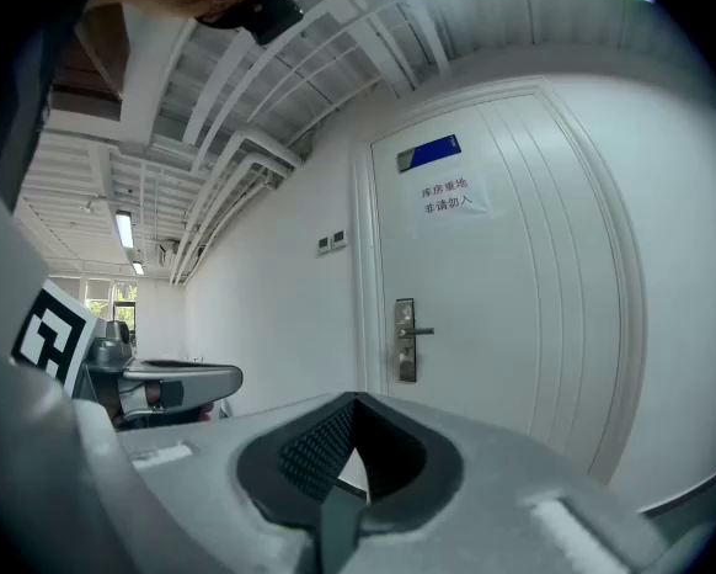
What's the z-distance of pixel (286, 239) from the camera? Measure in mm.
1214 mm
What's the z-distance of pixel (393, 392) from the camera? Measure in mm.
686 mm
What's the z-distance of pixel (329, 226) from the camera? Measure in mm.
974 mm
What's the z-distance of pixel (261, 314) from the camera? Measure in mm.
1336 mm
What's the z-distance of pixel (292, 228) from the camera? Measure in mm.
1182 mm
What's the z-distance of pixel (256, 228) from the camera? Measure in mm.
1530 mm
